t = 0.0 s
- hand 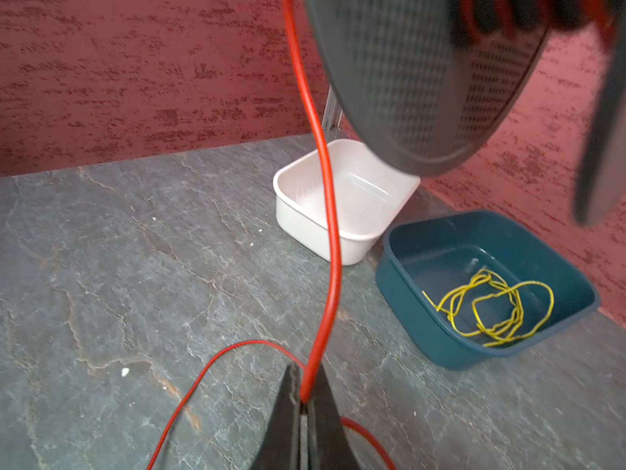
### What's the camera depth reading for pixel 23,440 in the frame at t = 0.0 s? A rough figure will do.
Depth: 18 centimeters.

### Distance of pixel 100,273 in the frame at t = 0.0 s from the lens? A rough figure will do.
Estimated at 28 centimeters.

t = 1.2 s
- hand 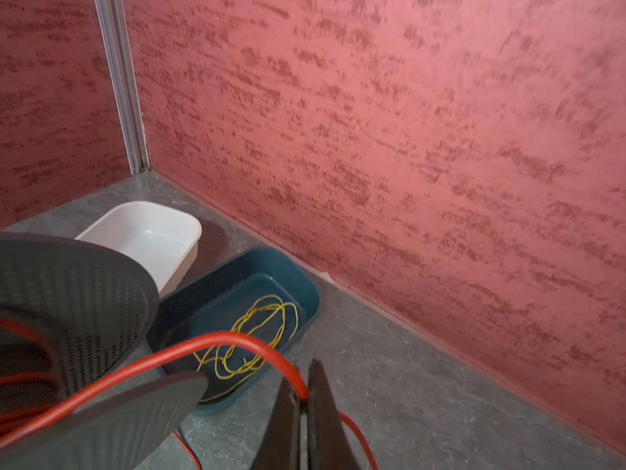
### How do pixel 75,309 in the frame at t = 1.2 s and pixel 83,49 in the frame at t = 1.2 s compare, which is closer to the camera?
Pixel 75,309 in the frame at t = 1.2 s is closest.

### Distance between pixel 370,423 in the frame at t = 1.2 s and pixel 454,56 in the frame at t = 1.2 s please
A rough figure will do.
Just about 45 centimeters.

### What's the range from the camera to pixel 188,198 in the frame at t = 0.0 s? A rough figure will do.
Maybe 39 centimeters.

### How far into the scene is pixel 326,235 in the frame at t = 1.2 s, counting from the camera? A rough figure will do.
It's roughly 52 centimeters from the lens.

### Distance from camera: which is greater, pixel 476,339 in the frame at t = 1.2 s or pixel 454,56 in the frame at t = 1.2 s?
I'd go with pixel 476,339 in the frame at t = 1.2 s.

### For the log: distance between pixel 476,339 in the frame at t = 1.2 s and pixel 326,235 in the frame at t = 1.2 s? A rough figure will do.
About 31 centimeters.

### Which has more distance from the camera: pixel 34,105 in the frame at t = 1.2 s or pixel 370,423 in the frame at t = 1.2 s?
pixel 34,105 in the frame at t = 1.2 s

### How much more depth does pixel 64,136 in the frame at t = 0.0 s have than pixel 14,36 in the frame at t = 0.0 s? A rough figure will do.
It's 9 centimeters farther away.

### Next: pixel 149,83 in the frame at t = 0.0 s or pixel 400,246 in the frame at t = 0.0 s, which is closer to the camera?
I'd say pixel 400,246 in the frame at t = 0.0 s.

